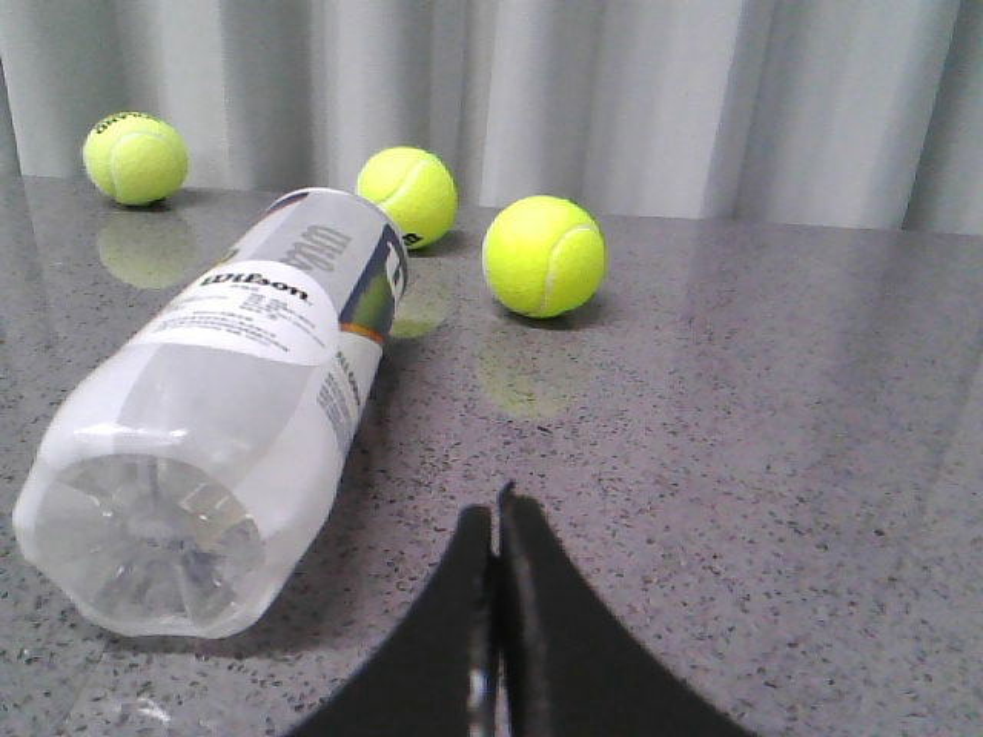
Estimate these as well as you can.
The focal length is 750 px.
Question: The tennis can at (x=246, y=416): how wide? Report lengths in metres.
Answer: 0.07m

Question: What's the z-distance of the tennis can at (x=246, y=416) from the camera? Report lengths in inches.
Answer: 8in

